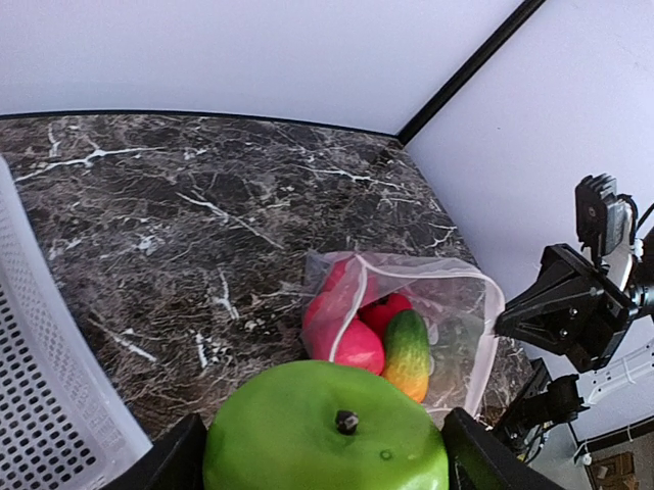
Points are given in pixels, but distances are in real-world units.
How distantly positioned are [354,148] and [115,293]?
58.3cm

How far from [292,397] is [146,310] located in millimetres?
322

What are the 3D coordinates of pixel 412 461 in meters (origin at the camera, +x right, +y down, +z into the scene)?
(0.023, 0.052, 0.071)

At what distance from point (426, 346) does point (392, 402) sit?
30.5 cm

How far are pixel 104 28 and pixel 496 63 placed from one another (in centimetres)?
86.8

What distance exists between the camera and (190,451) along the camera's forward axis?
0.255 ft

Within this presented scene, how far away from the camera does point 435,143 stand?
36.36 inches

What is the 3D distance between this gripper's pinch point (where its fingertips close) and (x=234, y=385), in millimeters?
297

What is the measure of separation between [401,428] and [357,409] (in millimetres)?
12

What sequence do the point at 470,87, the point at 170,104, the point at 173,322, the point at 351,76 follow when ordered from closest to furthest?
the point at 173,322
the point at 170,104
the point at 351,76
the point at 470,87

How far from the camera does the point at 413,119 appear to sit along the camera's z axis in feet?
3.058

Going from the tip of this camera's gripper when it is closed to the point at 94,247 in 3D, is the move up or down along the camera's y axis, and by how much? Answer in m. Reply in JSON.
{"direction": "up", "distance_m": 0.053}

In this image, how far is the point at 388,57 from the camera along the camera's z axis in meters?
0.674

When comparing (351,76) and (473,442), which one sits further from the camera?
(351,76)

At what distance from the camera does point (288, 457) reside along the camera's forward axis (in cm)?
6.8

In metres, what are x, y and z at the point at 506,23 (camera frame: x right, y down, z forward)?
(0.477, -0.564, 0.676)

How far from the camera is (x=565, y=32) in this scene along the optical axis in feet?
1.912

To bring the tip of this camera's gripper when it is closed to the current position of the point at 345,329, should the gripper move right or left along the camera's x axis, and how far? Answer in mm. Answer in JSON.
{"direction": "right", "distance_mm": 25}

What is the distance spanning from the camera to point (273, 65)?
572mm

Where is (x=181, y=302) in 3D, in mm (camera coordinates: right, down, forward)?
(-156, 64, 375)

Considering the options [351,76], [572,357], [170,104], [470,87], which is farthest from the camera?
[470,87]

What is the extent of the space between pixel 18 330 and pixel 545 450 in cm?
92.7

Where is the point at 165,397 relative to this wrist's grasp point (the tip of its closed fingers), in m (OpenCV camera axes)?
(-0.158, 0.099, 0.217)

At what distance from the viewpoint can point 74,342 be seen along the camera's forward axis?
0.683ft

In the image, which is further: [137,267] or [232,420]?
[137,267]

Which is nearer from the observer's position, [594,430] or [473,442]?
[473,442]

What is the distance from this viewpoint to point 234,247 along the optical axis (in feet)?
1.494
